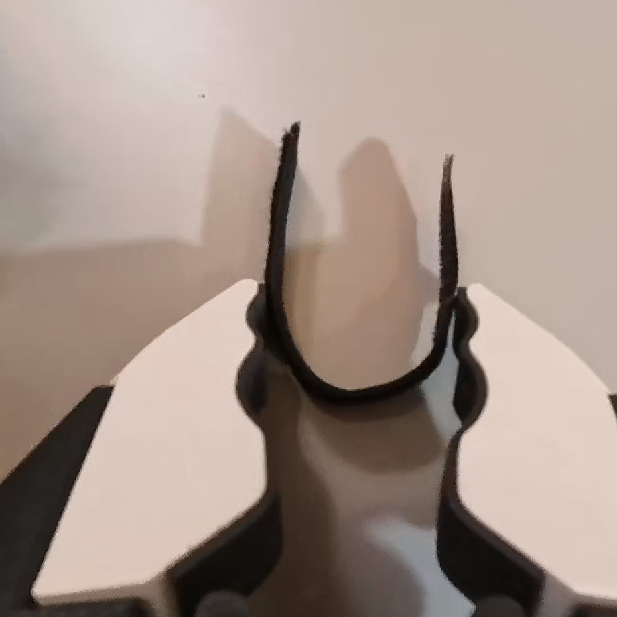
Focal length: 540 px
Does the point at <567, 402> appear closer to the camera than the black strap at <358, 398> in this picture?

Yes

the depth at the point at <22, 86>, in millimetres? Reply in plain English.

The distance between the lens and the point at <22, 86> is 166 millimetres.

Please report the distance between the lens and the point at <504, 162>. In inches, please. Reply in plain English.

The point at <504, 162> appears at a camera distance of 6.2 inches.

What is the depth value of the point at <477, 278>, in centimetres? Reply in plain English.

The point at <477, 278> sits 15.1 centimetres from the camera.

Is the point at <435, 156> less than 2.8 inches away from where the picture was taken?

No

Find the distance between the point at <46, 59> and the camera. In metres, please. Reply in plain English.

From the viewpoint of this photo, the point at <46, 59> is 0.168 metres away.

